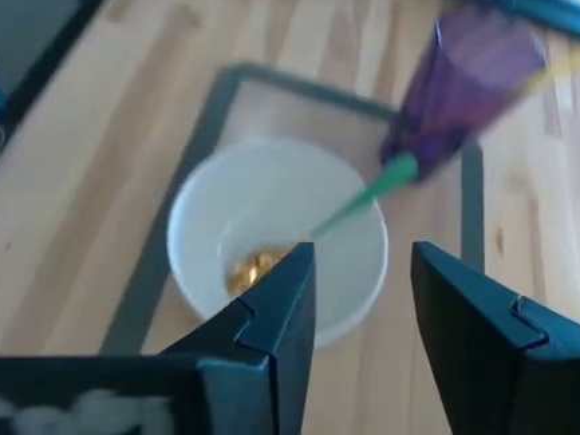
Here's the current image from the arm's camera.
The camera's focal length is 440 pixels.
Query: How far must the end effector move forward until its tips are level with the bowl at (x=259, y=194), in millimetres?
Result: Estimated 232 mm.
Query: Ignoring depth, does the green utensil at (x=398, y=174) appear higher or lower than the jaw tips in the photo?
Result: The green utensil at (x=398, y=174) is higher in the photo.
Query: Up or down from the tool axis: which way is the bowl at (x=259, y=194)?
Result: Go down.
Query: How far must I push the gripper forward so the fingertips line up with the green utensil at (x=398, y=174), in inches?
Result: It's 8.3 in.
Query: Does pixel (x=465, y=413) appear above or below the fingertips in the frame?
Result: Pixel (x=465, y=413) appears below the fingertips in the frame.
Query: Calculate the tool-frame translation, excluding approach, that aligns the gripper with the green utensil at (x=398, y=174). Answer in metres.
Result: Move 0.038 m right and 0.046 m down.
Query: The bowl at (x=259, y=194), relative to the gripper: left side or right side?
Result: For the bowl at (x=259, y=194), it's left.
